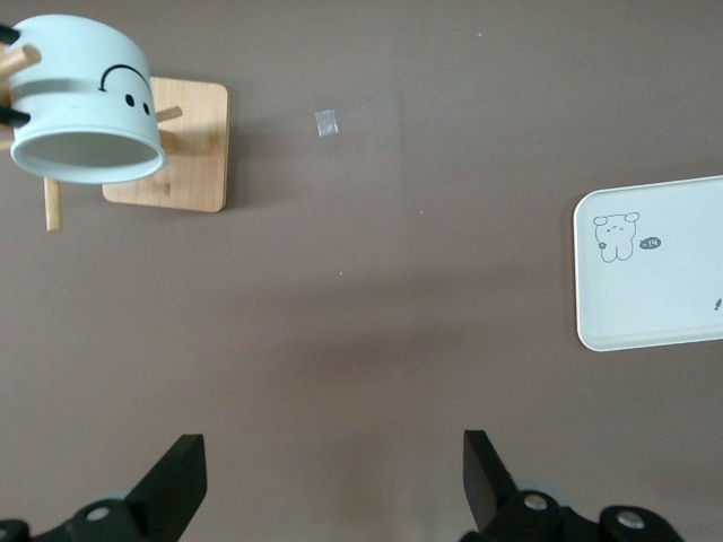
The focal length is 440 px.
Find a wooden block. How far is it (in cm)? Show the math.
Position in the image: (189, 183)
Endpoints: (162, 207), (176, 80)
Span in pixels = sqrt((176 - 162)^2 + (207 - 80)^2) = 128 px
True span: about 16.1 cm
Distance = focal length * true span / span in pixels = 440 * 16.1 / 128 = 55.3 cm
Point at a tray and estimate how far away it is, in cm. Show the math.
Position in the image: (649, 242)
Endpoints: (647, 186), (653, 345)
Span in pixels = sqrt((653 - 647)^2 + (345 - 186)^2) = 159 px
True span: about 21.8 cm
Distance = focal length * true span / span in pixels = 440 * 21.8 / 159 = 60.3 cm
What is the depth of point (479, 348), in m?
0.610
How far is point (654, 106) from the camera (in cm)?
54.0
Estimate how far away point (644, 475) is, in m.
0.641
